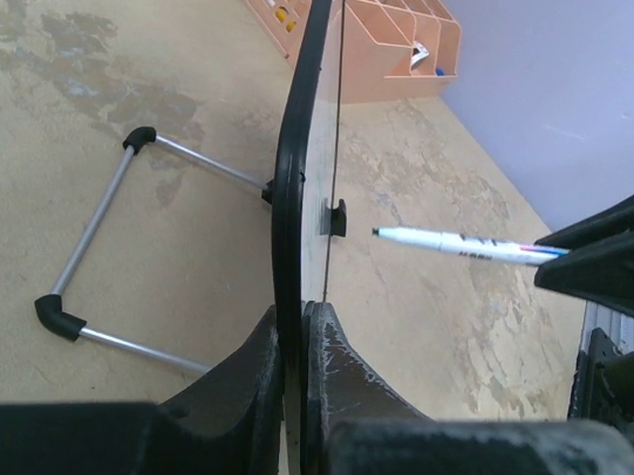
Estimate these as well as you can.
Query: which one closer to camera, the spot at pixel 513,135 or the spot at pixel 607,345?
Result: spot at pixel 607,345
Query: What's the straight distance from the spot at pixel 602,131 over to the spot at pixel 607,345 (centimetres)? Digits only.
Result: 30.9
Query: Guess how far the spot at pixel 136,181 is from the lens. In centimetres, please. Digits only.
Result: 31.9
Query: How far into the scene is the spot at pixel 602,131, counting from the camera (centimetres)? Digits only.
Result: 71.4
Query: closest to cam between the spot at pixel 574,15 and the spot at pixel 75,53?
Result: spot at pixel 75,53
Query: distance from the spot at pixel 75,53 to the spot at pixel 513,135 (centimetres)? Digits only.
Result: 64.5
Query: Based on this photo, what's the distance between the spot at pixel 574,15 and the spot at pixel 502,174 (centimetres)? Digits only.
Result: 23.9
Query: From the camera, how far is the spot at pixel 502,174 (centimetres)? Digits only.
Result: 75.9
